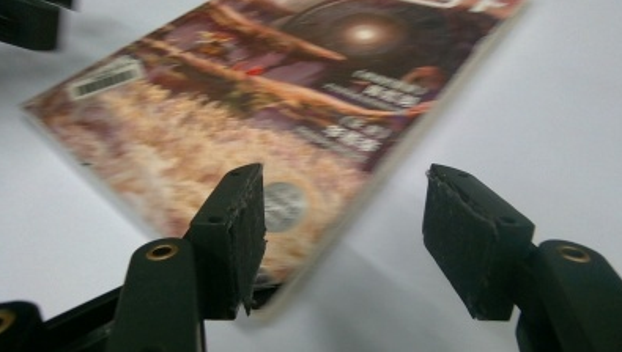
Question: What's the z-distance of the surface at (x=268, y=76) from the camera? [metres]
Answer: The depth is 0.187 m.

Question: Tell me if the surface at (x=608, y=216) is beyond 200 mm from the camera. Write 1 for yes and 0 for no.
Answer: 0

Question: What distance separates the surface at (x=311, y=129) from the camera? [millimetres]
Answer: Around 161 mm.

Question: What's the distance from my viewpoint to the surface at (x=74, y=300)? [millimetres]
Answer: Its depth is about 122 mm.

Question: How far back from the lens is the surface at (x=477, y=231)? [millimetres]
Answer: Depth: 73 mm.

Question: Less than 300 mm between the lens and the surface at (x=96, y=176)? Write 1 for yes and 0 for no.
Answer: 1

